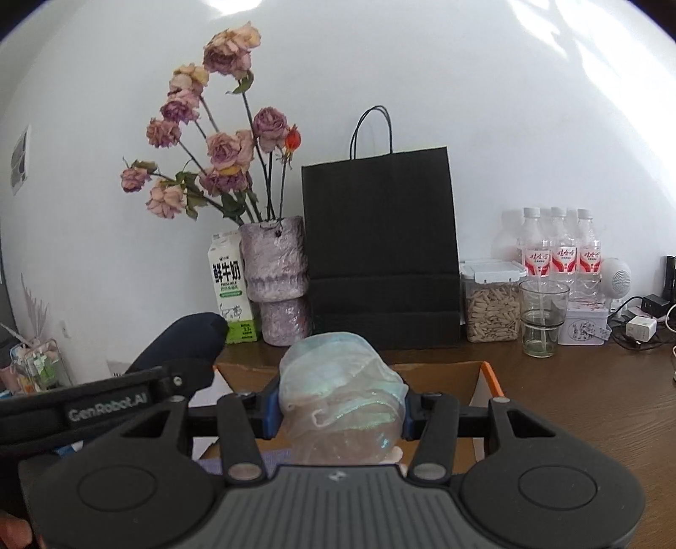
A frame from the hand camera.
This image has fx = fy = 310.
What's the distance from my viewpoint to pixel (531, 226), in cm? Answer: 47.5 cm.
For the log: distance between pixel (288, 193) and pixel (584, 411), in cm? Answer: 62.6 cm.
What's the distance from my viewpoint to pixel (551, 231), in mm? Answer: 465 mm.
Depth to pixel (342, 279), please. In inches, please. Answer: 20.7 in.
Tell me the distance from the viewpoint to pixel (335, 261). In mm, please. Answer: 525 mm.
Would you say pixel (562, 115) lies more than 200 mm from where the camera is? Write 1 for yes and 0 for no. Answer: 1
